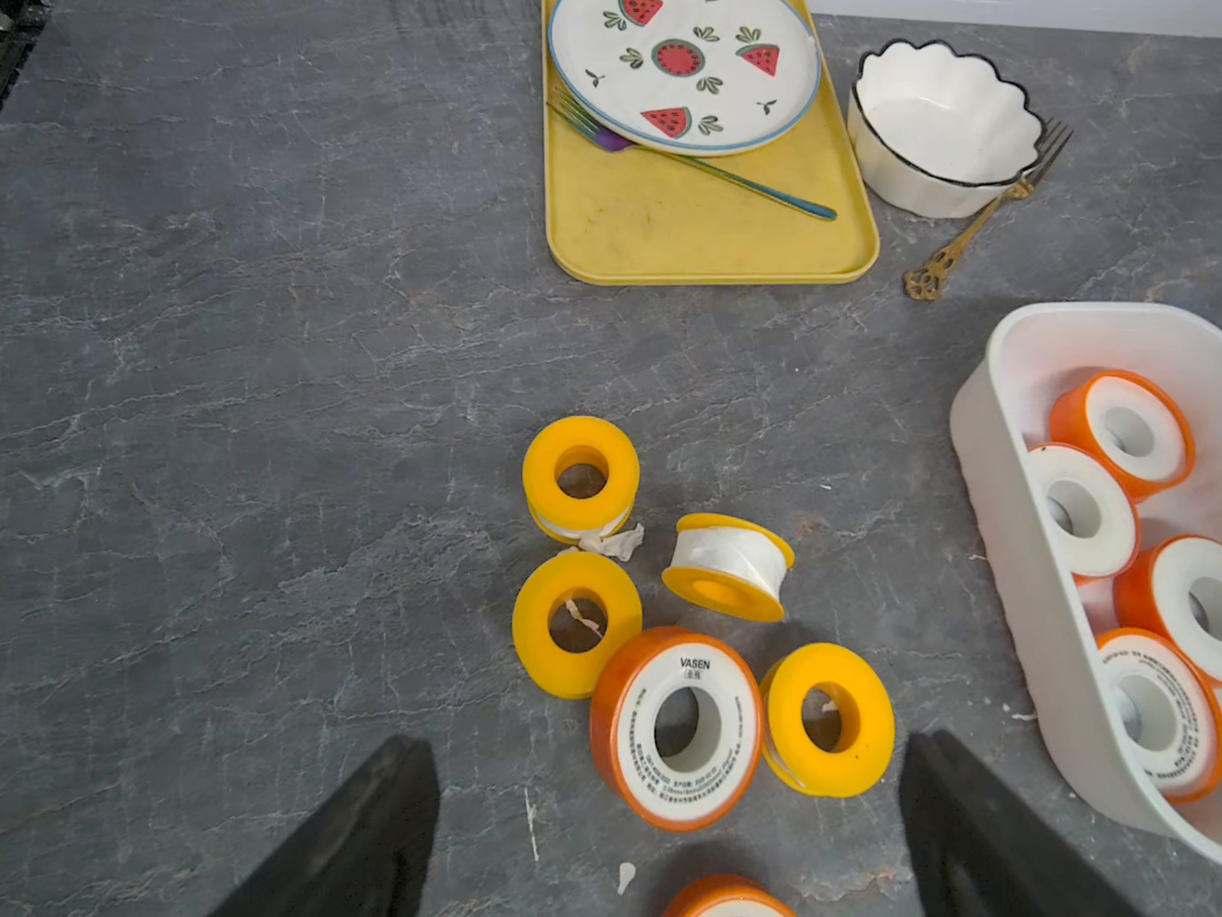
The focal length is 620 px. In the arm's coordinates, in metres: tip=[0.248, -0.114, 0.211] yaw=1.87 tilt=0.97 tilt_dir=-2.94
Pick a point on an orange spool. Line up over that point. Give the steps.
Orange spool: at (681, 788)
Going straight down, the gripper lands at: (605, 761)
Gap right in the image ~ 0.032 m
Gap up in the image ~ -0.009 m
Image right, in the arm's axes = (cos(yaw), sin(yaw)) = (cos(1.87), sin(1.87)) = (-0.295, 0.956)
Image up, in the arm's axes = (-sin(yaw), cos(yaw)) = (-0.956, -0.295)
Move = gap right * image right + gap up * image up = 0.032 * (-0.295, 0.956) + (-0.009) * (-0.956, -0.295) = (-0.001, 0.033) m
New position = tip + move = (0.248, -0.114) + (-0.001, 0.033) = (0.247, -0.081) m
Distance to move = sqrt((-0.001)**2 + 0.033**2) = 0.033 m
Lined up before the move (within 0.02 m)? 0.033 >= 0.02, so no
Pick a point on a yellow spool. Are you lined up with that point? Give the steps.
Yellow spool: at (829, 669)
Going straight down, the gripper lands at: (605, 761)
Gap right in the image ~ 0.102 m
Gap up in the image ~ 0.036 m
Image right, in the arm's axes = (cos(yaw), sin(yaw)) = (cos(1.87), sin(1.87)) = (-0.295, 0.956)
Image up, in the arm's axes = (-sin(yaw), cos(yaw)) = (-0.956, -0.295)
Move = gap right * image right + gap up * image up = 0.102 * (-0.295, 0.956) + 0.036 * (-0.956, -0.295) = (-0.065, 0.087) m
New position = tip + move = (0.248, -0.114) + (-0.065, 0.087) = (0.183, -0.027) m
Distance to move = sqrt((-0.065)**2 + 0.087**2) = 0.109 m
Lined up (within 0.02 m)? 0.109 >= 0.02, so no
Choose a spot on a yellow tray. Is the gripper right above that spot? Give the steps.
Yellow tray: at (644, 221)
Going straight down, the gripper lands at: (605, 761)
Gap right in the image ~ 0.015 m
Gap up in the image ~ 0.297 m
Image right, in the arm's axes = (cos(yaw), sin(yaw)) = (cos(1.87), sin(1.87)) = (-0.295, 0.956)
Image up, in the arm's axes = (-sin(yaw), cos(yaw)) = (-0.956, -0.295)
Move = gap right * image right + gap up * image up = 0.015 * (-0.295, 0.956) + 0.297 * (-0.956, -0.295) = (-0.288, -0.073) m
New position = tip + move = (0.248, -0.114) + (-0.288, -0.073) = (-0.040, -0.187) m
Distance to move = sqrt((-0.288)**2 + (-0.073)**2) = 0.297 m
Lined up (within 0.02 m)? 0.297 >= 0.02, so no
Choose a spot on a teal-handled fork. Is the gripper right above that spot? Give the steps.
Teal-handled fork: at (564, 106)
Going straight down, the gripper lands at: (605, 761)
Gap right in the image ~ -0.045 m
Gap up in the image ~ 0.389 m
Image right, in the arm's axes = (cos(yaw), sin(yaw)) = (cos(1.87), sin(1.87)) = (-0.295, 0.956)
Image up, in the arm's axes = (-sin(yaw), cos(yaw)) = (-0.956, -0.295)
Move = gap right * image right + gap up * image up = -0.045 * (-0.295, 0.956) + 0.389 * (-0.956, -0.295) = (-0.359, -0.158) m
New position = tip + move = (0.248, -0.114) + (-0.359, -0.158) = (-0.111, -0.272) m
Distance to move = sqrt((-0.359)**2 + (-0.158)**2) = 0.392 m
Lined up (within 0.02 m)? 0.392 >= 0.02, so no
